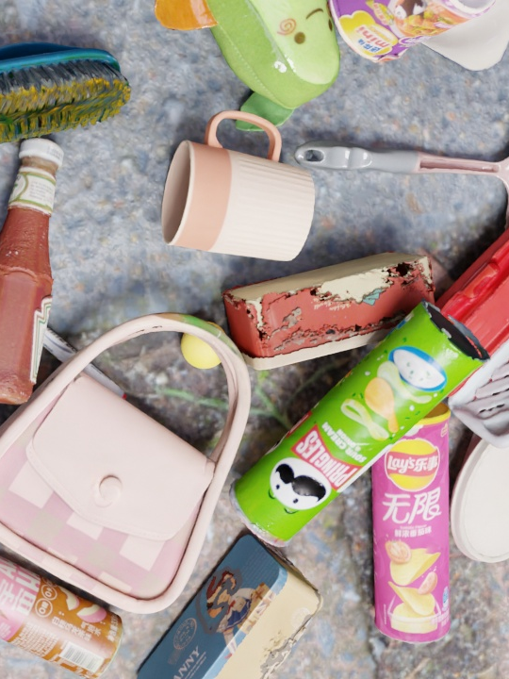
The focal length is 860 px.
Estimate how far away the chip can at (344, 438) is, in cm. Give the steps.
Opposite edges: (247, 527), (461, 323)
True span parallel to the image plane ≈ 24.4 cm
Span in pixels = √((461 − 247)² + (527 − 323)²) = 296 px
Depth = focal length × true span / span in pixels = 860 × 24.4 / 296 = 70.9 cm
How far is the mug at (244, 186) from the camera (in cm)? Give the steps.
Opposite edges: (163, 190), (315, 190)
True span parallel to the image plane ≈ 12.4 cm
Span in pixels = 315 − 163 = 152 px
Depth = focal length × true span / span in pixels = 860 × 12.4 / 152 = 70.2 cm
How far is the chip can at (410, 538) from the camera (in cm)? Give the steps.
Opposite edges: (420, 419), (419, 643)
True span parallel to the image plane ≈ 20.2 cm
Span in pixels = √((420 − 419)² + (643 − 419)²) = 224 px
Depth = focal length × true span / span in pixels = 860 × 20.2 / 224 = 77.6 cm
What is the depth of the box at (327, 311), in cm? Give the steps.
Opposite edges: (229, 334), (434, 284)
True span parallel to the image plane ≈ 17.8 cm
Span in pixels = √((434 − 229)² + (334 − 284)²) = 211 px
Depth = focal length × true span / span in pixels = 860 × 17.8 / 211 = 72.5 cm
